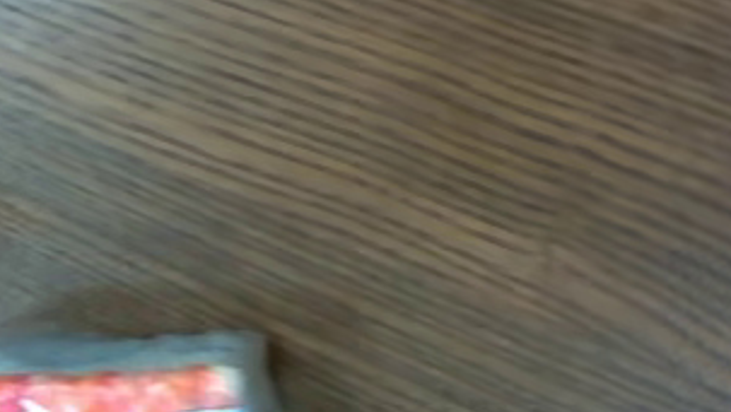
Estimate the distance from the camera to the surface at (x=370, y=333). Reply in plain English.
Answer: The depth of the surface at (x=370, y=333) is 163 millimetres.
Estimate how far from the lens the surface at (x=392, y=56) is. Reply in plain English.
Answer: The surface at (x=392, y=56) has a depth from the camera of 154 millimetres.
distance from camera to the surface at (x=370, y=271)? Reply in plain English.
Answer: The surface at (x=370, y=271) has a depth from the camera of 161 millimetres.
What depth would a depth sensor at the camera report for the surface at (x=273, y=292)? Reply in plain English.
Answer: From where the picture was taken, the surface at (x=273, y=292) is about 162 millimetres away.
What depth does the camera see the surface at (x=404, y=59) at? Reply in plain English.
Answer: The photo places the surface at (x=404, y=59) at a depth of 154 millimetres.
Checking: how far is the surface at (x=715, y=386) from my camera right now? Reply in plain English.
Answer: Looking through the camera, the surface at (x=715, y=386) is about 160 millimetres away.
Depth estimate for the surface at (x=56, y=362), please. Reply in plain English.
Answer: The camera depth at the surface at (x=56, y=362) is 148 millimetres.
How much is the distance from the surface at (x=56, y=362) to the surface at (x=715, y=386)? Reply in plain English.
Answer: A straight line from the surface at (x=56, y=362) to the surface at (x=715, y=386) would be 125 millimetres long.
